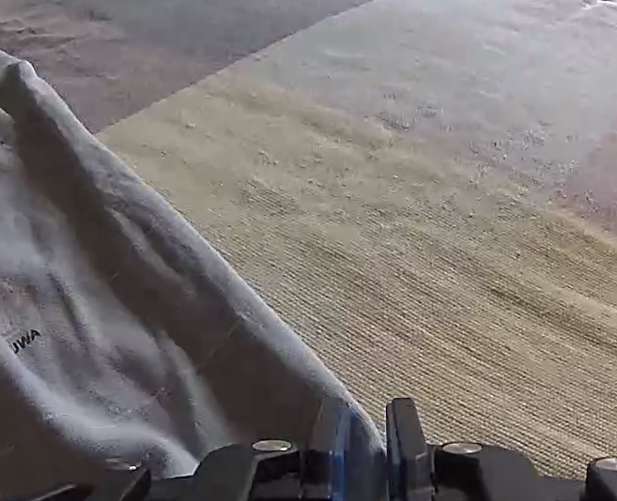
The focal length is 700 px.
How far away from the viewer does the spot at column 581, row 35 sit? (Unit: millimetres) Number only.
383
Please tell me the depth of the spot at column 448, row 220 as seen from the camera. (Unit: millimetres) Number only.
249
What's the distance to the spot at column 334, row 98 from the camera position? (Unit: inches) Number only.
12.4
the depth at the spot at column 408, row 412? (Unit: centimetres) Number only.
13.3
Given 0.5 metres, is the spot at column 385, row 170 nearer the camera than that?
yes
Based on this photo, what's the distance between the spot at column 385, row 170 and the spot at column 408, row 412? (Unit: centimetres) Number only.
15.3
